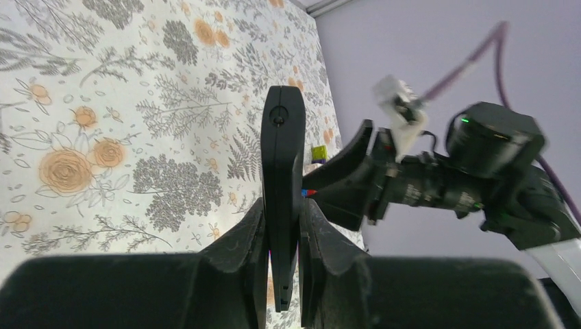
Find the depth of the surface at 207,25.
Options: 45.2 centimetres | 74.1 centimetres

45.2 centimetres

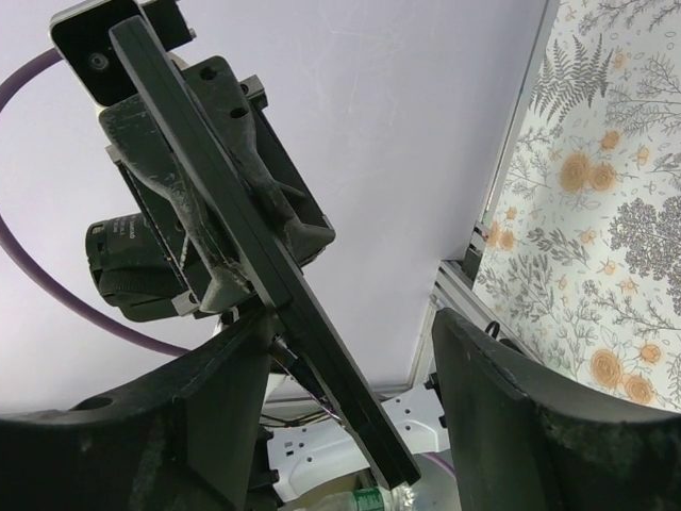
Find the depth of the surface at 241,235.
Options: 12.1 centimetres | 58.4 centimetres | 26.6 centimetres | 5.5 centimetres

12.1 centimetres

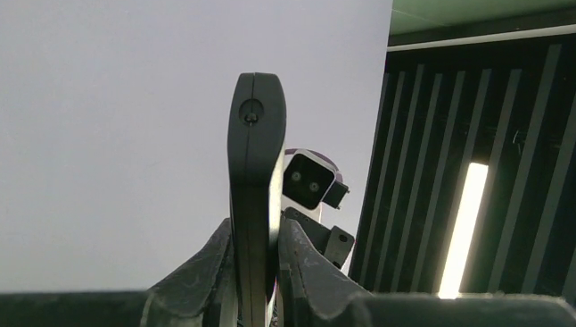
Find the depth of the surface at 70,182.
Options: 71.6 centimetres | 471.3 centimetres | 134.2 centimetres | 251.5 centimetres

71.6 centimetres

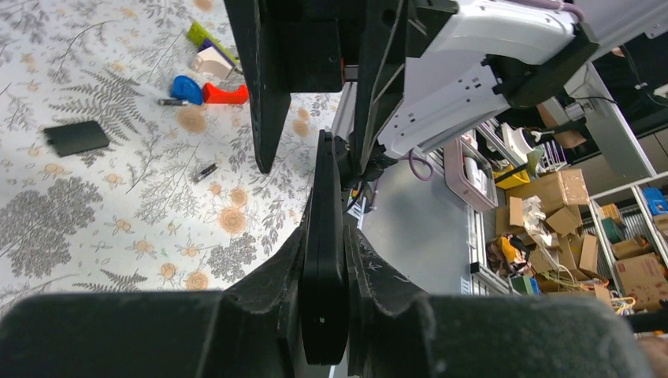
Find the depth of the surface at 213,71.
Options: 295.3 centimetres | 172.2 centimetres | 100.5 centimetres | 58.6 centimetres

58.6 centimetres

